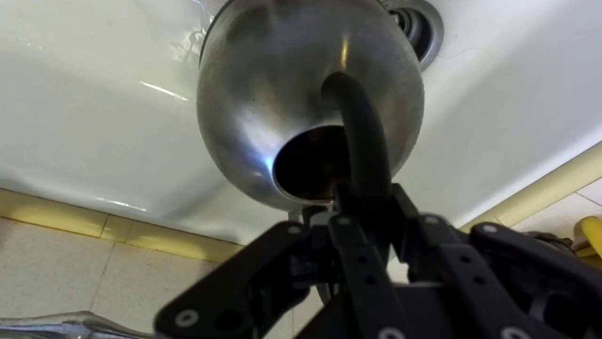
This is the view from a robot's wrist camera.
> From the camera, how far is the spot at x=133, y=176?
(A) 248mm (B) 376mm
B
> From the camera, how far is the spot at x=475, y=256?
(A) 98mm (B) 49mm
A
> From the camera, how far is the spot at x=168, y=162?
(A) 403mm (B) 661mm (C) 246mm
A
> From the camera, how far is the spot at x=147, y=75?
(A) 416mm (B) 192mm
A
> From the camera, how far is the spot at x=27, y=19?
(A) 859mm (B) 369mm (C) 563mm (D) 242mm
B
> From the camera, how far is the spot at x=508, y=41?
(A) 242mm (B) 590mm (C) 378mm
C
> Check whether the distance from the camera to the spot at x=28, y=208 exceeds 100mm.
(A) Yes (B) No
A
